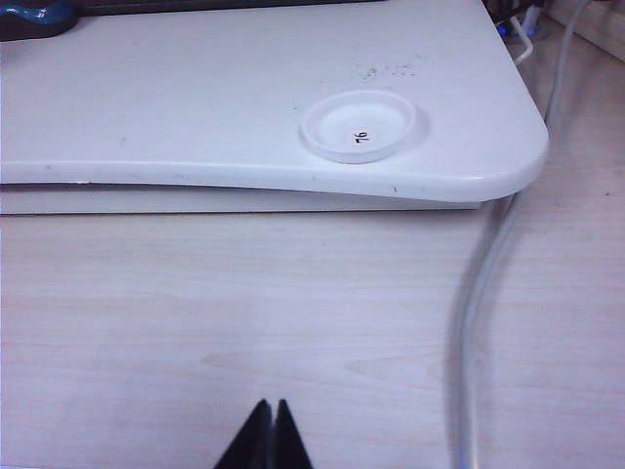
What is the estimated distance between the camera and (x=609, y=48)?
0.426 m

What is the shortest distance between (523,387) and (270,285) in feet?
0.469

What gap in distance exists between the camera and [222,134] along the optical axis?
0.287 metres

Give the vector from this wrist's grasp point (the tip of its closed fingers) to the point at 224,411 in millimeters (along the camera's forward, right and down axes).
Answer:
(118, -36, 49)

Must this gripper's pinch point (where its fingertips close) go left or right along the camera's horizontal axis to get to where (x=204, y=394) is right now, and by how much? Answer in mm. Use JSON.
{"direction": "left", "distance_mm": 47}

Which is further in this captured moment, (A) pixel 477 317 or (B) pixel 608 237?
(B) pixel 608 237

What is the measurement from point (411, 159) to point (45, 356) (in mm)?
229

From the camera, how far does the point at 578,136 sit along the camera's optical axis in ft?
1.140

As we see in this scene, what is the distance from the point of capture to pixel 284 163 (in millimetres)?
259

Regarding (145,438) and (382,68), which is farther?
(382,68)

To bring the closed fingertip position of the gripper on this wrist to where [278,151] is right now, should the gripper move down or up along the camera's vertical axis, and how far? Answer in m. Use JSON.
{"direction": "up", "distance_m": 0.086}

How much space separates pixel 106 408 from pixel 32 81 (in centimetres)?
28.8

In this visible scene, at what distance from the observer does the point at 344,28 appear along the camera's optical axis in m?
0.388

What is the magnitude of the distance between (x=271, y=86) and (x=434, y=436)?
0.251 meters

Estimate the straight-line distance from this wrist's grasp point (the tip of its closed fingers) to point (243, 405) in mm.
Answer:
131

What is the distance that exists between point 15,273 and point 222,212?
138 mm

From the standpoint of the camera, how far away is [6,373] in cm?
23.7

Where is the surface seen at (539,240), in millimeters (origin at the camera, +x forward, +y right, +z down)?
(275, 136, 5)

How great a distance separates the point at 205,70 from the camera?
35.3cm

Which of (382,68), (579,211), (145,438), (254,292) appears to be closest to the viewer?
(145,438)

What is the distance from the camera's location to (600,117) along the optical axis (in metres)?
0.363

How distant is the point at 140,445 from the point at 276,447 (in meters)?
0.157

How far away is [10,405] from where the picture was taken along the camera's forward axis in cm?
22.4

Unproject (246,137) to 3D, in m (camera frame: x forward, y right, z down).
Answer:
(0.282, -0.045, -0.061)

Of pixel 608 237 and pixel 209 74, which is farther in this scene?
pixel 209 74

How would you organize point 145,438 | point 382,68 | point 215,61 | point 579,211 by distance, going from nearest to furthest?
point 145,438
point 579,211
point 382,68
point 215,61

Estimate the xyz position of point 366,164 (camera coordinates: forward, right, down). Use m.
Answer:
(0.251, 0.027, -0.039)
